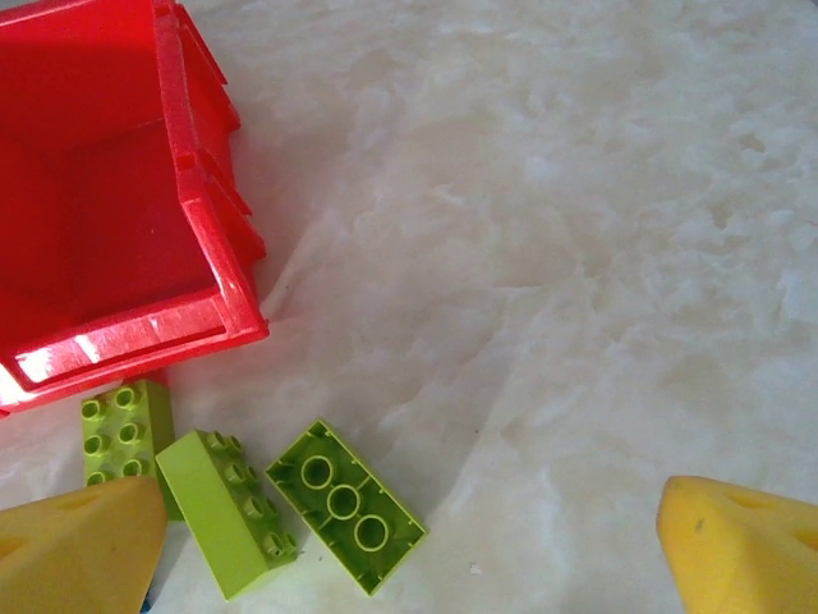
<question>Seen from the camera, does reaching the green brick at (339,498) from its left put the hand between the yellow-green lego at (129,418) and the green brick at (339,498)?</question>
<answer>Yes.</answer>
<question>Someone meant to say 'the left one' of the green brick at (339,498) and the yellow-green lego at (129,418), as the camera sees them, but said 'the right one' by mistake. Which did they intend, the yellow-green lego at (129,418) or the green brick at (339,498)?</question>
<answer>The yellow-green lego.</answer>
